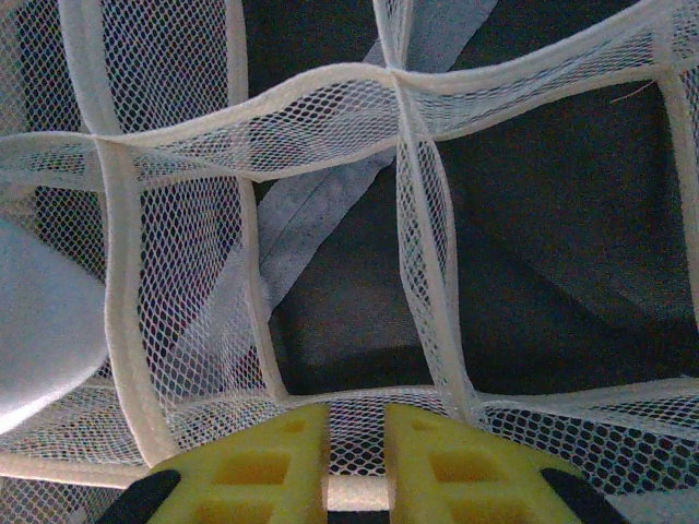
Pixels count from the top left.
So how far away from us is the spot at pixel [383, 213] in this picture?
about 14.9 cm
Estimate the distance from the camera to the spot at pixel [364, 281].
about 15.2 cm
Give the depth of the spot at pixel [505, 131] relative to the camera.
about 13.7 cm
Give me the range from the camera to the spot at pixel [591, 179].
about 13.1 cm
